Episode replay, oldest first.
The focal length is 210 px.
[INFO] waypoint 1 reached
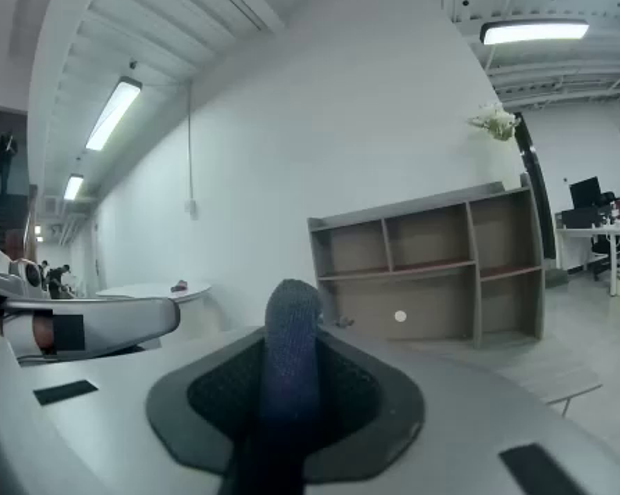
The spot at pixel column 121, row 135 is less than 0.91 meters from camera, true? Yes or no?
no
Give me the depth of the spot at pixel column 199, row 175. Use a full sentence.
The spot at pixel column 199, row 175 has a depth from the camera of 1.37 meters.
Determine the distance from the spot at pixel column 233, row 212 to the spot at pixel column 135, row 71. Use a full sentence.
The distance from the spot at pixel column 233, row 212 to the spot at pixel column 135, row 71 is 1.64 meters.
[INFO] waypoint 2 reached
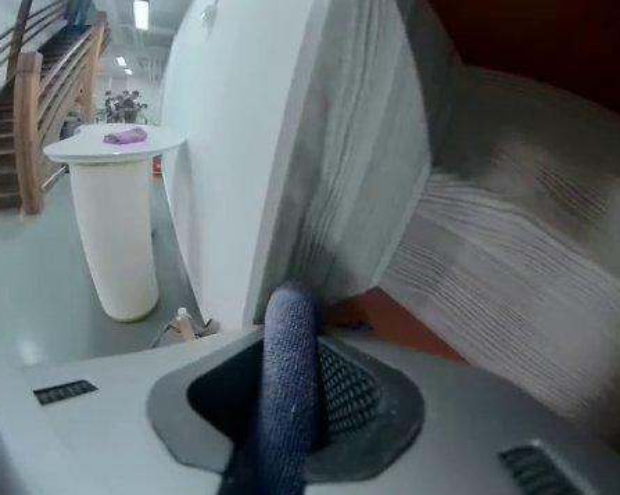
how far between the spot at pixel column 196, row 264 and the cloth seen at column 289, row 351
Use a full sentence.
From the spot at pixel column 196, row 264 to the cloth seen at column 289, row 351 it is 0.92 meters.
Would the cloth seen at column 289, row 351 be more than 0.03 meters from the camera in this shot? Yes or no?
yes
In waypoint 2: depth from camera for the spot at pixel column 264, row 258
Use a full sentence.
The image puts the spot at pixel column 264, row 258 at a depth of 0.09 meters.
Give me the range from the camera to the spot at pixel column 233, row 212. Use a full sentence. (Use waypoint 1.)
Seen from the camera, the spot at pixel column 233, row 212 lies at a depth of 1.25 meters.
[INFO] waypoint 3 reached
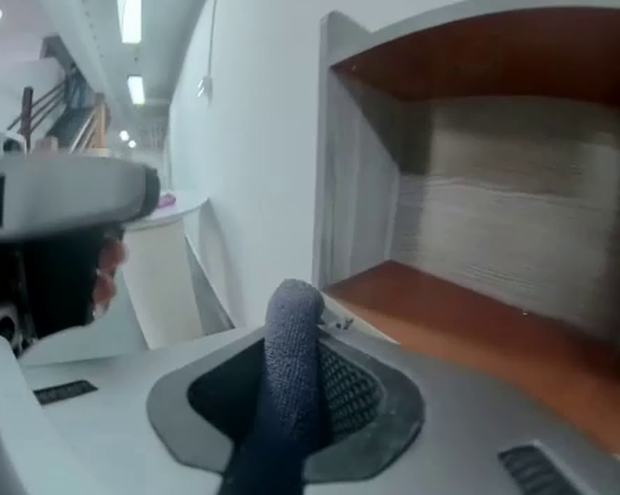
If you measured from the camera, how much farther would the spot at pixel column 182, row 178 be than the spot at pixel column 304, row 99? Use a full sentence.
Measured from the camera, the spot at pixel column 182, row 178 sits behind the spot at pixel column 304, row 99 by 1.59 meters.
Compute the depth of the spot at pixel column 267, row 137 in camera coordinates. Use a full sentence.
The distance between the lens and the spot at pixel column 267, row 137 is 0.48 meters.
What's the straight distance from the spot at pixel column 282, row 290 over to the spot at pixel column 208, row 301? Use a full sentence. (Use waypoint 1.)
Taking depth into account, the spot at pixel column 282, row 290 and the spot at pixel column 208, row 301 are 1.54 meters apart.
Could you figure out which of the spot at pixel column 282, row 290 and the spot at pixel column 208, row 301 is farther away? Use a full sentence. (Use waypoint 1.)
Of the spot at pixel column 282, row 290 and the spot at pixel column 208, row 301, the one sitting further away is the spot at pixel column 208, row 301.
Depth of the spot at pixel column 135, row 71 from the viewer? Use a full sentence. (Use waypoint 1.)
Looking through the camera, the spot at pixel column 135, row 71 is about 1.06 meters away.
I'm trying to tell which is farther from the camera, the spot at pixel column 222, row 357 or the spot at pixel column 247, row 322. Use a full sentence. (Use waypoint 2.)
Between the spot at pixel column 222, row 357 and the spot at pixel column 247, row 322, the more distant from the lens is the spot at pixel column 247, row 322.
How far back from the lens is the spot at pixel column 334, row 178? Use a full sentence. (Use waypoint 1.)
The spot at pixel column 334, row 178 sits 0.97 meters from the camera.
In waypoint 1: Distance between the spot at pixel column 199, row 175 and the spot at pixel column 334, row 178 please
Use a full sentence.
Between the spot at pixel column 199, row 175 and the spot at pixel column 334, row 178, the distance is 1.05 meters.
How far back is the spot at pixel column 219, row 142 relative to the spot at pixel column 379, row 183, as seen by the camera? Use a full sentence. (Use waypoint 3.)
The spot at pixel column 219, row 142 is more remote from the camera than the spot at pixel column 379, row 183 by 0.56 meters.
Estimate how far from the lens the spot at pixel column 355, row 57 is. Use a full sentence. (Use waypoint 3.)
The camera is separated from the spot at pixel column 355, row 57 by 0.12 meters.
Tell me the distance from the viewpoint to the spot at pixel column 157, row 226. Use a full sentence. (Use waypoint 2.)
The spot at pixel column 157, row 226 appears at a camera distance of 1.33 meters.
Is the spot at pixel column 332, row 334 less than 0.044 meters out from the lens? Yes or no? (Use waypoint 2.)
no
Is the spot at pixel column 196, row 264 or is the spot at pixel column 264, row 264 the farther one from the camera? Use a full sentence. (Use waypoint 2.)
As for the spot at pixel column 196, row 264 and the spot at pixel column 264, row 264, the farther away is the spot at pixel column 196, row 264.
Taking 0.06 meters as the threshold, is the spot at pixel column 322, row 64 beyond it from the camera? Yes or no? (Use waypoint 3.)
yes
